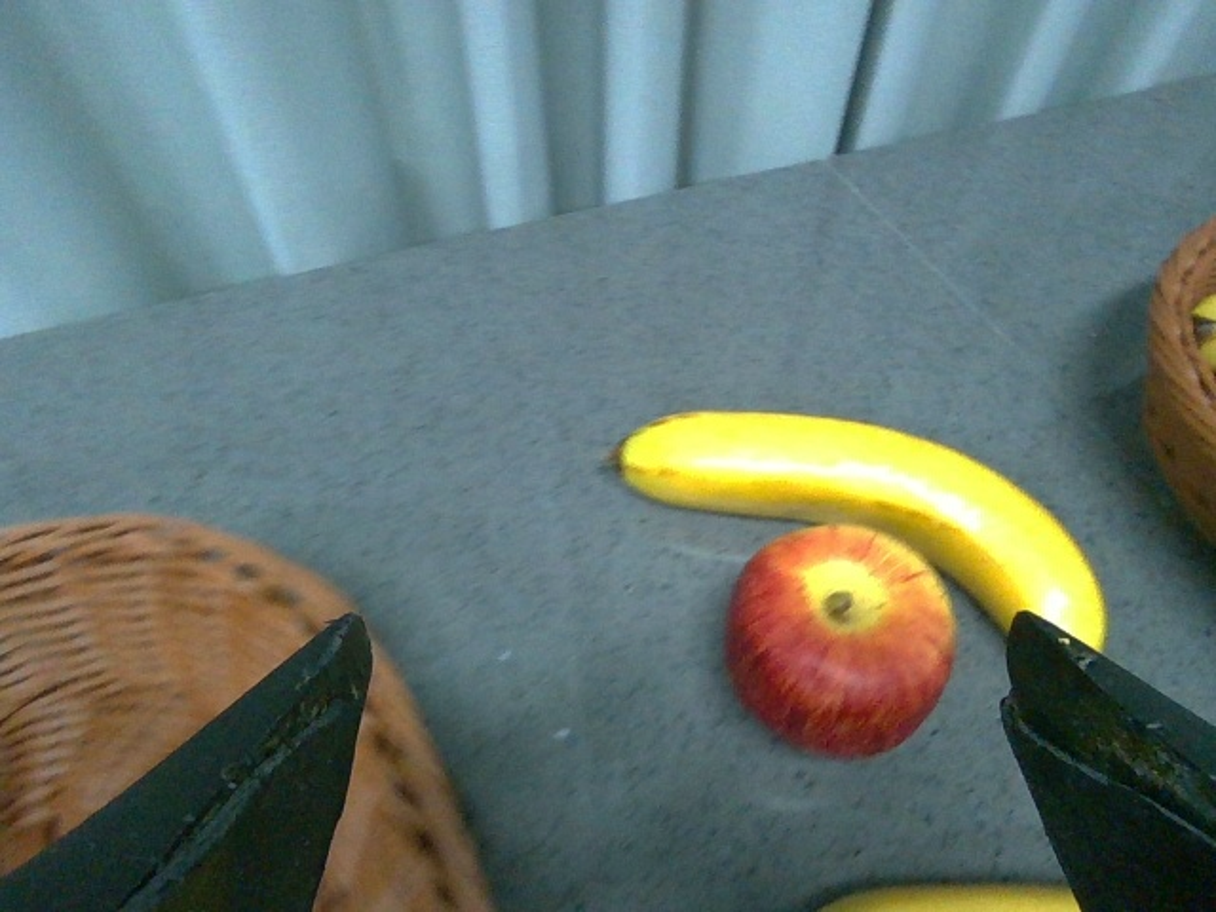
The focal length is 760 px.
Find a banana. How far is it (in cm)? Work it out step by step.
Location: (753, 464)
Edges: (660, 420), (1097, 584)
Size in the image = sqrt((1097 - 660)^2 + (584 - 420)^2) = 467 px
Real size ≈ 16.5 cm
Depth = focal length * real size / size in the image = 760 * 16.5 / 467 = 26.9 cm
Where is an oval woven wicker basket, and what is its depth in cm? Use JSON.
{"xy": [141, 622], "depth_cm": 23.5}
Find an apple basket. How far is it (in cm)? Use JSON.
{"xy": [1180, 384], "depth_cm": 28.3}
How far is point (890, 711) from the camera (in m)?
0.211
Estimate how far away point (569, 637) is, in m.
0.279
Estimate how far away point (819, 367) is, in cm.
37.0
